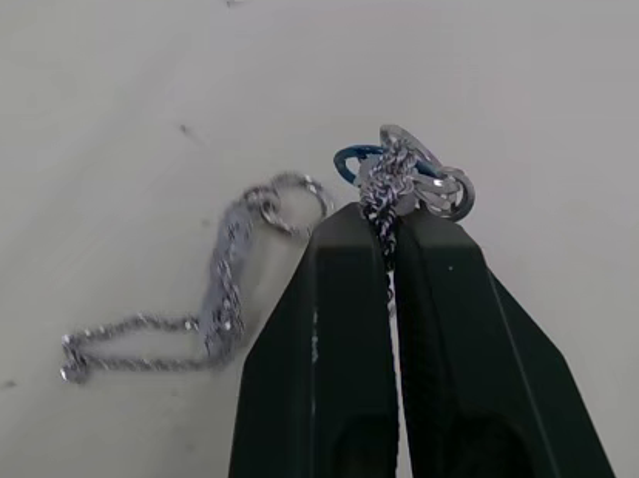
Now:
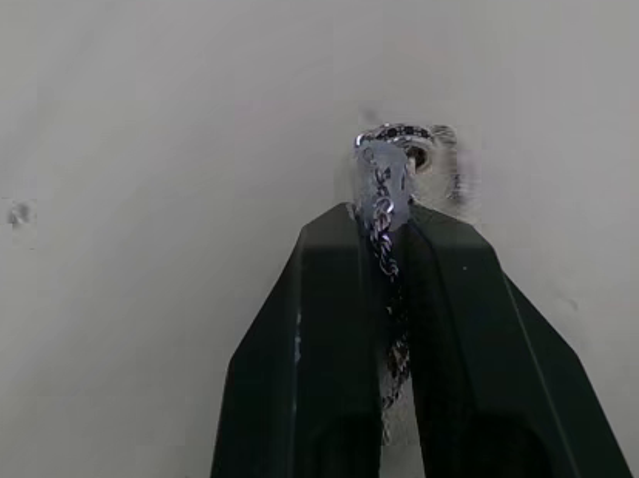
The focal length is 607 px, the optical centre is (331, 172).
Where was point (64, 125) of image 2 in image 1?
out of view
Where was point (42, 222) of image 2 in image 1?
out of view
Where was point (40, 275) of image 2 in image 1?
out of view
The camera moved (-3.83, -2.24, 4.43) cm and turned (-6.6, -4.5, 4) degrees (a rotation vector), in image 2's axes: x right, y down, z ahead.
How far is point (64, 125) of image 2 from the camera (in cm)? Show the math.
Match in image 1: out of view, so can't triangulate
Depth ≈ 12.5 cm
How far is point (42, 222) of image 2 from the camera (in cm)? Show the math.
Match in image 1: out of view, so can't triangulate
Depth ≈ 11.7 cm
